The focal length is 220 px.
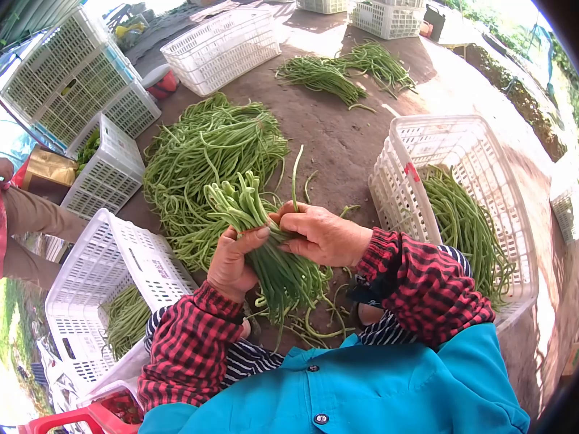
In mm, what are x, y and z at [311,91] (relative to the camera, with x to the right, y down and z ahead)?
(119, -616, 965)

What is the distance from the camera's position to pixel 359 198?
30.29 inches

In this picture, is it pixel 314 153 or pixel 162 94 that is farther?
pixel 162 94

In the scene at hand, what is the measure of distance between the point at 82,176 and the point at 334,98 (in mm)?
1191

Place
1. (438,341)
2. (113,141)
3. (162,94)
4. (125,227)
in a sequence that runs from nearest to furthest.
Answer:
1. (438,341)
2. (125,227)
3. (113,141)
4. (162,94)

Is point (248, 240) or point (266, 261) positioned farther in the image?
point (266, 261)

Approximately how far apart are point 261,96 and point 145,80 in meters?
0.89

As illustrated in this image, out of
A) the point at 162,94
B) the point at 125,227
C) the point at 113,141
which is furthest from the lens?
the point at 162,94

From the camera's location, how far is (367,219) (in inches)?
29.26

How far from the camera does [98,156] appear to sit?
2.052 ft

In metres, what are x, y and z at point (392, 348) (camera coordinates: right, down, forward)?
(0.145, 0.177, 0.242)

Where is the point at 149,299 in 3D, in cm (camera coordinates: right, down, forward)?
(-31.1, 18.8, 40.3)

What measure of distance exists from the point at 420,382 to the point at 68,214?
4.063 ft

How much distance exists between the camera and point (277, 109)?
93.3 cm

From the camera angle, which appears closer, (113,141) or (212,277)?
(212,277)

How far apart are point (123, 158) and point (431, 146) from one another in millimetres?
1229

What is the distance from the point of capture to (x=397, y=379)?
0.596 feet

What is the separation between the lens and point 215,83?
1.01 m

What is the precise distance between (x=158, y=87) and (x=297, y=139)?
959mm

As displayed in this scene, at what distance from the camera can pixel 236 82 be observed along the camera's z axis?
43.11 inches

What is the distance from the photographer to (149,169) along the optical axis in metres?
0.74

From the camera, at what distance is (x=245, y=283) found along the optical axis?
0.931ft

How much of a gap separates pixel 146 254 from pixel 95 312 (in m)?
0.62
